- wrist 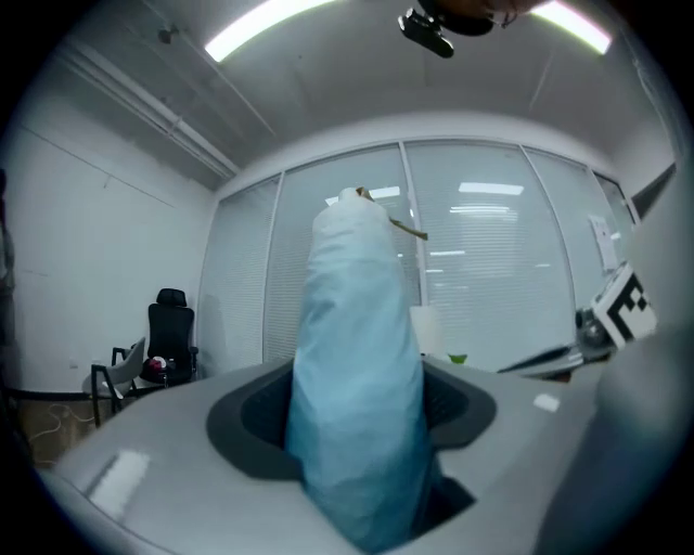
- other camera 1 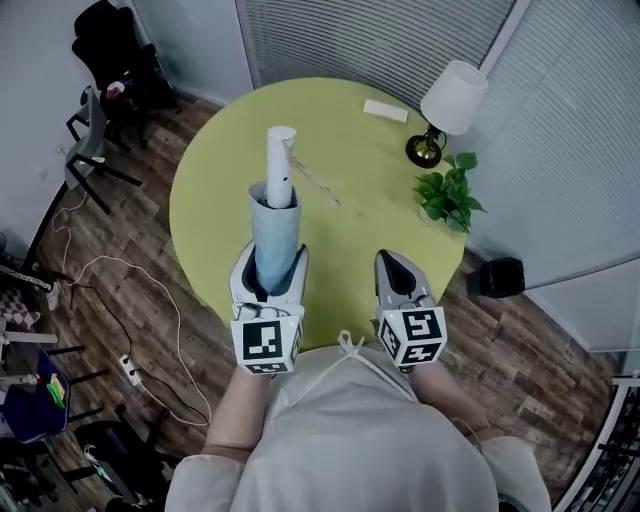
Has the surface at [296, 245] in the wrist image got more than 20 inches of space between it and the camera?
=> yes
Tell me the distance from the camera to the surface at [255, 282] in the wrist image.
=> about 47.5 inches
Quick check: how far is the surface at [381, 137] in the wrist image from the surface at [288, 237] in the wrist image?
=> about 46.6 inches
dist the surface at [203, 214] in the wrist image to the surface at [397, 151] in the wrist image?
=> about 93.1 inches
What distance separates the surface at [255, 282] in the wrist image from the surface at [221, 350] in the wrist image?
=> about 30.0 inches
